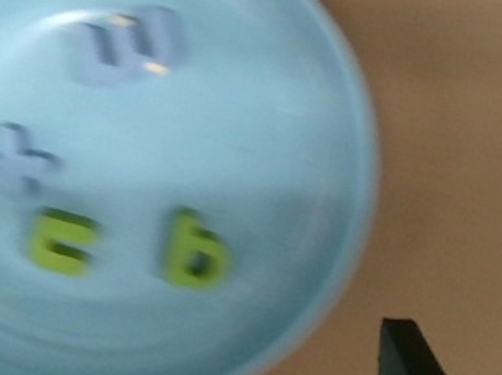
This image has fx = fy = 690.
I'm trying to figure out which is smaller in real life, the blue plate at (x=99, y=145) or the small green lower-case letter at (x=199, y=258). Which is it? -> The small green lower-case letter
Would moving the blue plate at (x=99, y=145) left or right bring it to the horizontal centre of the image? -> Right
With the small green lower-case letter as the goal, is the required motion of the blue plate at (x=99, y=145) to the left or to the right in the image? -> Right
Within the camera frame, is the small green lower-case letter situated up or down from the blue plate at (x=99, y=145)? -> Down
